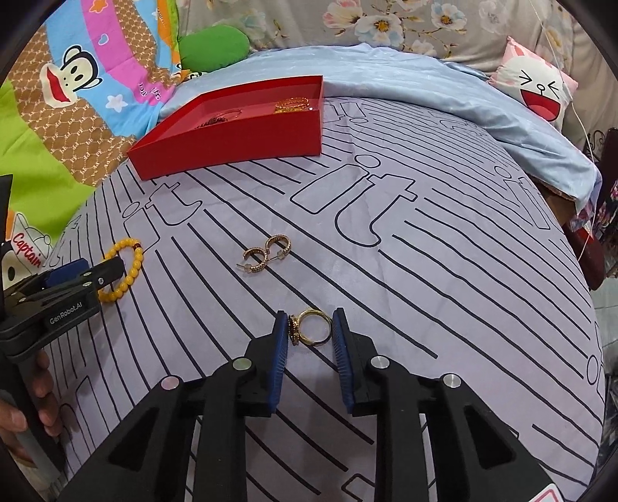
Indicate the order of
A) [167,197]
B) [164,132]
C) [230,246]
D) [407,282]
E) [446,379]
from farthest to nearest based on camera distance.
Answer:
[164,132] > [167,197] > [230,246] > [407,282] > [446,379]

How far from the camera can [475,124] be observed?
31.6cm

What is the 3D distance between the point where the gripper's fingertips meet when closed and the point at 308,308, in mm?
10

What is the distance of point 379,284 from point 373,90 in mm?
376

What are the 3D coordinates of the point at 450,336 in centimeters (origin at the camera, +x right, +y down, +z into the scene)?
(7.9, 4.3, 11.3)

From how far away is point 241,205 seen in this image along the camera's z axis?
19.1cm

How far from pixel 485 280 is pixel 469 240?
0.035 meters

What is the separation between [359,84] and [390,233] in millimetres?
339

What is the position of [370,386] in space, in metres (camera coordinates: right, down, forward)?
(0.020, 0.042, 0.070)

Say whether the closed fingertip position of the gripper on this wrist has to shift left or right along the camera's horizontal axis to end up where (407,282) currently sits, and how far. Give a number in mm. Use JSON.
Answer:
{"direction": "right", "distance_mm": 58}

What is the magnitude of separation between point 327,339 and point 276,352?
0.138 ft

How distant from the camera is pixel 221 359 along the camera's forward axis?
11.8cm

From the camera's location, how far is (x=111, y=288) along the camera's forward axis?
15.2cm

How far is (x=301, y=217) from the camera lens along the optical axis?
17.6 cm

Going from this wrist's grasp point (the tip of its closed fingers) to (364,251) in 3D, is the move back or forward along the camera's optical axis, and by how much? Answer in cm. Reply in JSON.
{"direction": "forward", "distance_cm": 2.3}

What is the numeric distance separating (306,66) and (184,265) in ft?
1.926

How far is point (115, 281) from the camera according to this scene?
156mm

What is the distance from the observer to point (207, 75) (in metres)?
0.646

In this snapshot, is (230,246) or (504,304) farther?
(230,246)

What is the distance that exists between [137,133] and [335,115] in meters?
0.416

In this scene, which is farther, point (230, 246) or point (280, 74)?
point (280, 74)

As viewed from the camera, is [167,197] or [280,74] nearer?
[167,197]

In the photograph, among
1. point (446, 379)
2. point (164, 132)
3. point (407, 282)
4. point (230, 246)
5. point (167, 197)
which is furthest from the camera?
point (164, 132)

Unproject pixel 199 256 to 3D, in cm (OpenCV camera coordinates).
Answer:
(-8.1, -0.3, 16.3)

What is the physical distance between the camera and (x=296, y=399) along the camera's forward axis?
103 mm

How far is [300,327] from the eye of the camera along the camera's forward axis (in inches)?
4.99

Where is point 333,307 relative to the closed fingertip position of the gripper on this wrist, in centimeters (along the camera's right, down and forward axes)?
(1.2, -1.0, 0.3)
